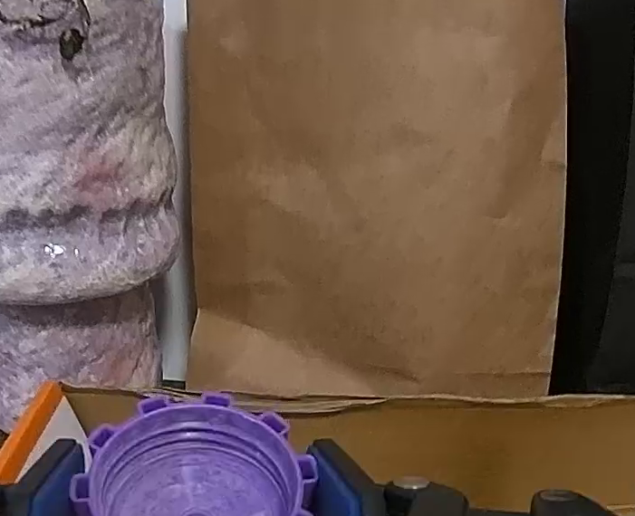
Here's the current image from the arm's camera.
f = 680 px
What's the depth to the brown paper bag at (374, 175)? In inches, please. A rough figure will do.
About 13 in from the camera.
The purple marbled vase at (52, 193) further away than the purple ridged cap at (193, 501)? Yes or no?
Yes
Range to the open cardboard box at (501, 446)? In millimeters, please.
Approximately 300 mm.
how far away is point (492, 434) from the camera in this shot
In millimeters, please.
Somewhere near 297 mm.
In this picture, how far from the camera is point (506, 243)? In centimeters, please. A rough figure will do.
Close to 34 cm.
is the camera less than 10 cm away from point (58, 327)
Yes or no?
No
